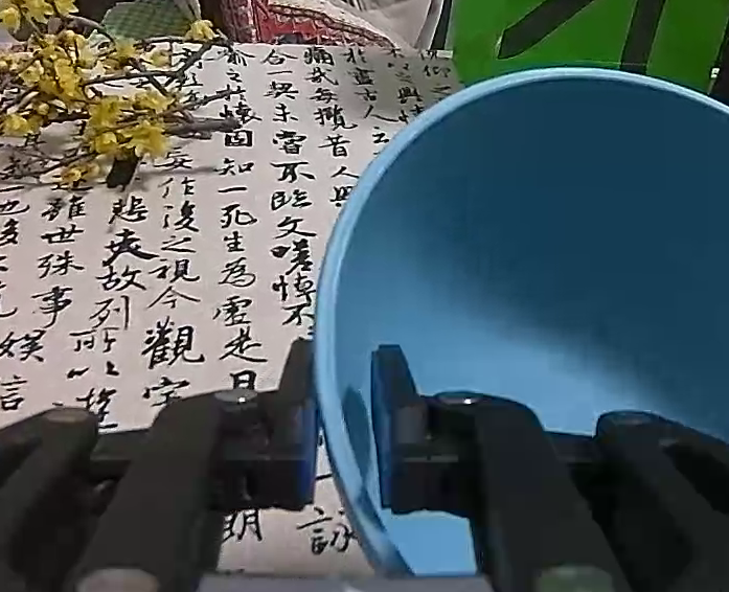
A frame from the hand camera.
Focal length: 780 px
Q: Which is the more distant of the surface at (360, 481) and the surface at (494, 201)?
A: The surface at (494, 201).
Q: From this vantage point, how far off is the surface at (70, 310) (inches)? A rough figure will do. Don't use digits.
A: Fifteen inches.
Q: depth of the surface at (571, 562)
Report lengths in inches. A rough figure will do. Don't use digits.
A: Three inches.
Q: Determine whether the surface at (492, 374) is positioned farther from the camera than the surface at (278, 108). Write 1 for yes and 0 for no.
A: 0
